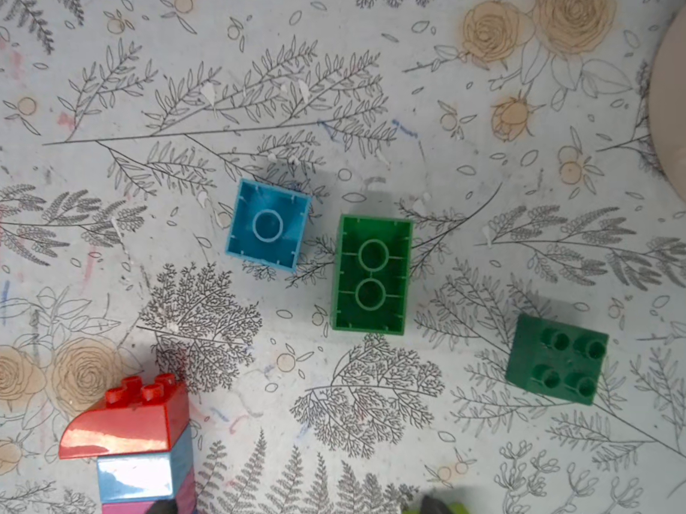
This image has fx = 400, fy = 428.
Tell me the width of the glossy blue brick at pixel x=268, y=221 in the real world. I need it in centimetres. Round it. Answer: 3 centimetres.
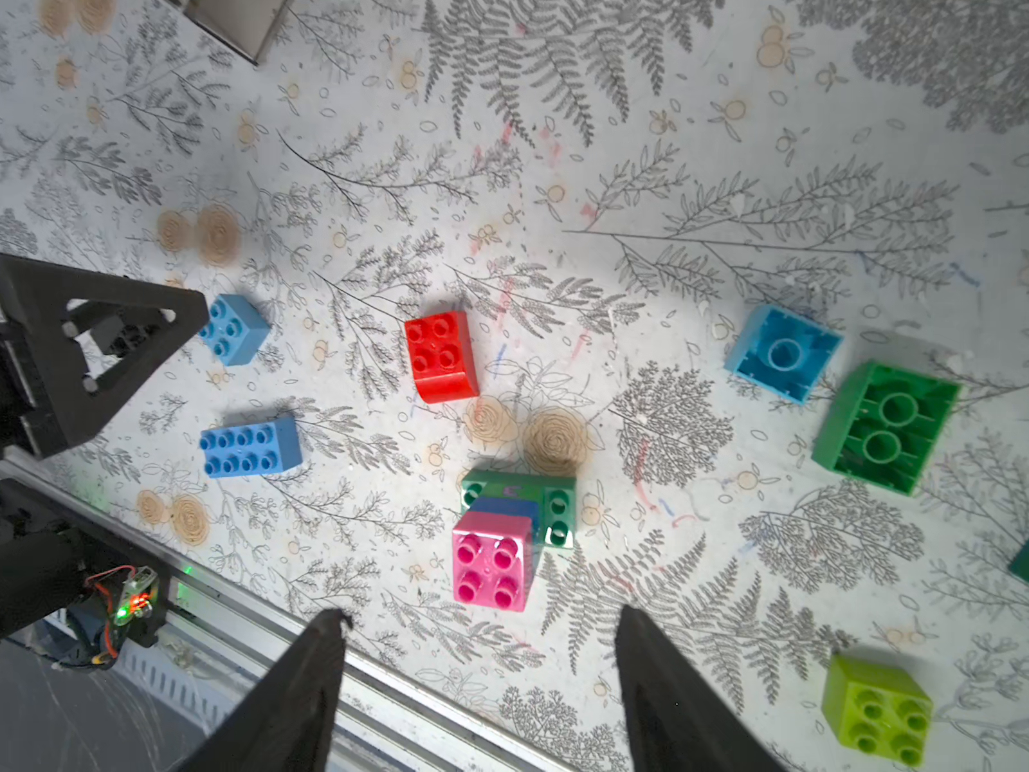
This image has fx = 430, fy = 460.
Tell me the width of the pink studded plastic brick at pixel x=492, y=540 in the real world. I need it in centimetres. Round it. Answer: 3 centimetres.
